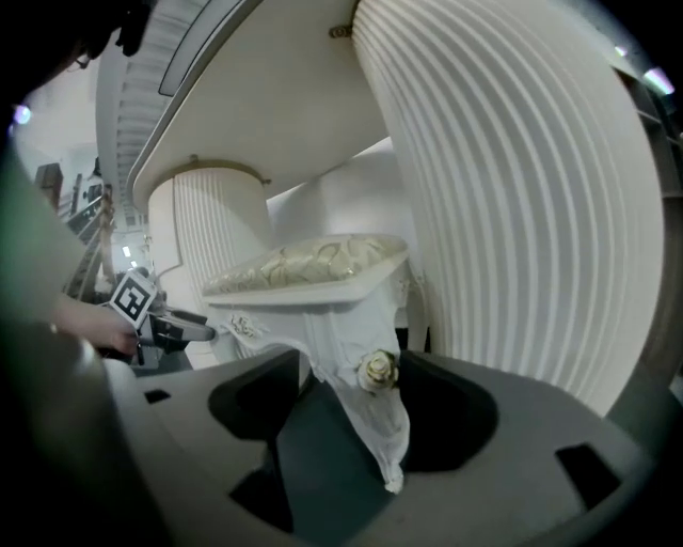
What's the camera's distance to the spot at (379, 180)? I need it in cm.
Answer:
51.9
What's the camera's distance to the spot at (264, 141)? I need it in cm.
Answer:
31.8
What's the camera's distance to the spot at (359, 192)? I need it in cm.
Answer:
56.5
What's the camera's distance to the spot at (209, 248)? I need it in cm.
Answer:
31.6
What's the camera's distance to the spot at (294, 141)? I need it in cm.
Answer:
35.6
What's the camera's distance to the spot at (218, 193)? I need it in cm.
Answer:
32.0
